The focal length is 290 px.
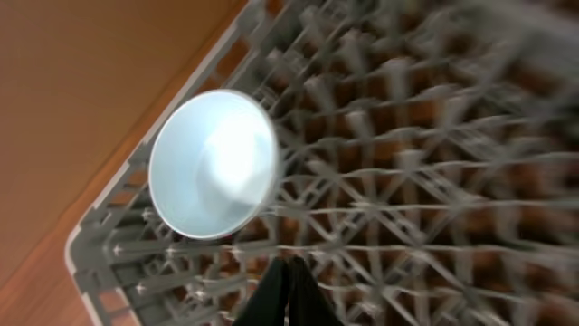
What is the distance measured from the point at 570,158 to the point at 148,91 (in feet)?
1.687

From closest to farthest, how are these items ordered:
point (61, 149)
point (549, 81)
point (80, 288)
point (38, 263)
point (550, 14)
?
point (550, 14)
point (549, 81)
point (80, 288)
point (61, 149)
point (38, 263)

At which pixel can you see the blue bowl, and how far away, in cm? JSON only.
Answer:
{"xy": [213, 163], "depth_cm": 27.9}

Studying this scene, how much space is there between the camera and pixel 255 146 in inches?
10.16

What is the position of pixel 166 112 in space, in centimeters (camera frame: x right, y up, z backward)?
(-12.9, 5.3, -31.5)

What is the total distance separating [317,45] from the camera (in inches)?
13.49

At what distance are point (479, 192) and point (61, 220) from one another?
0.614 meters

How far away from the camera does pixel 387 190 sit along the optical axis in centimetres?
29.9

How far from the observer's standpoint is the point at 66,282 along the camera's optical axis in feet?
1.521

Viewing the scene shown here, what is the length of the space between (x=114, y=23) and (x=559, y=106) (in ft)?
1.593

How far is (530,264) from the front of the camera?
0.777ft

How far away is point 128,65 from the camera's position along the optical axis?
41.7 centimetres

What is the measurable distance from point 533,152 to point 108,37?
0.485 meters

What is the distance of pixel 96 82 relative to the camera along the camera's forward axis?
405 millimetres

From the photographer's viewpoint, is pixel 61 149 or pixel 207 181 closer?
pixel 207 181

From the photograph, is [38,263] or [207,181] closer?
[207,181]

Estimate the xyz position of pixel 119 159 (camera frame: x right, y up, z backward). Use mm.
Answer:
(-271, 3, -475)

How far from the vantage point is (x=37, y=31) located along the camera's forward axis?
0.326 m
